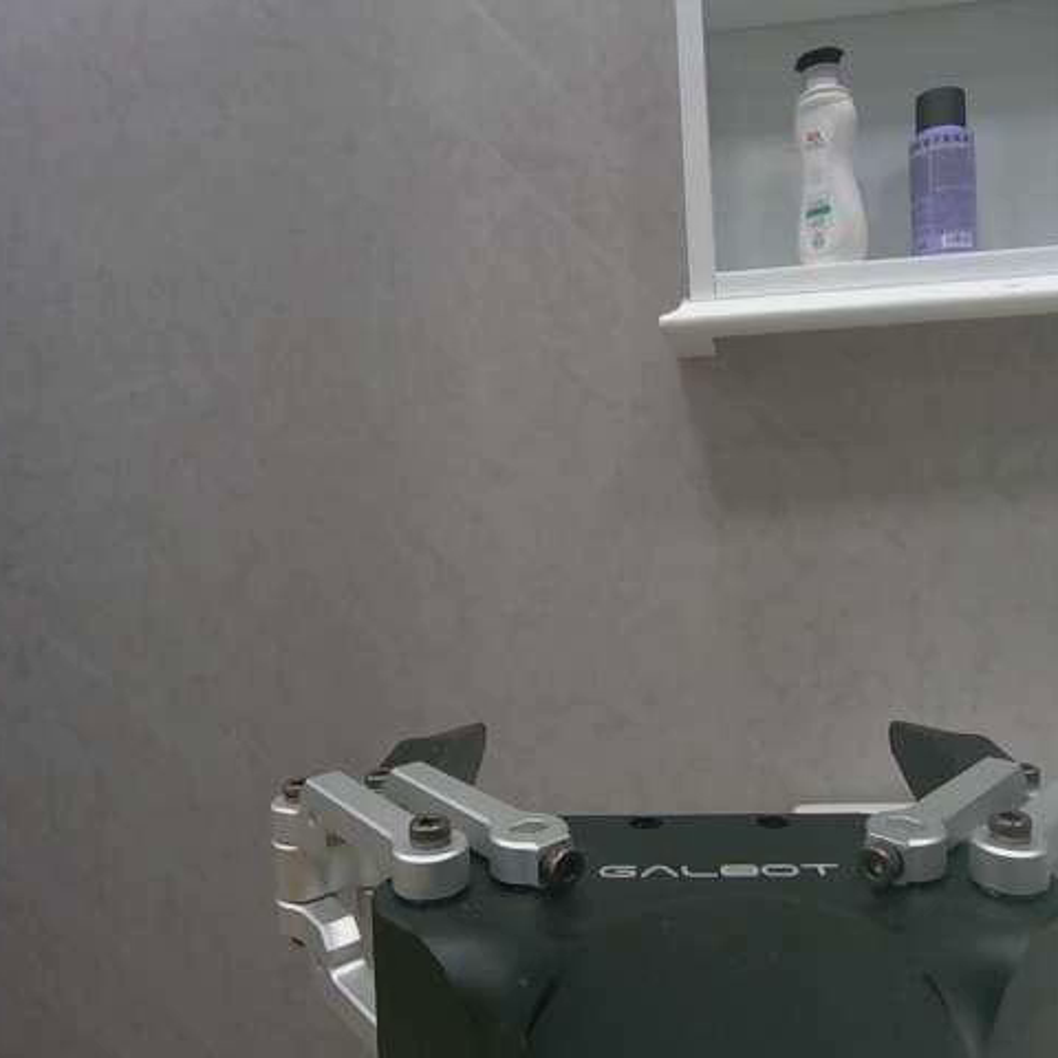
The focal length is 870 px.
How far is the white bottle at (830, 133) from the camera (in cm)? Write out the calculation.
Physical span ≈ 14.4 cm
Opposite edges: (829, 47), (833, 261)
Apparent span = √((833 - 829)² + (261 - 47)²) = 214 px
Distance = focal length × physical span / apparent span = 870 × 14.4 / 214 = 58.5 cm
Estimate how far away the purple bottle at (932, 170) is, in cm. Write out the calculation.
Physical span ≈ 4.2 cm
Opposite edges: (910, 171), (974, 169)
Apparent span = √((974 - 910)² + (171 - 169)²) = 64 px
Distance = focal length × physical span / apparent span = 870 × 4.2 / 64 = 57.1 cm
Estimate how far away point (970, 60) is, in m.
0.637
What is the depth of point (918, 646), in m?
0.681
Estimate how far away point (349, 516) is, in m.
0.732
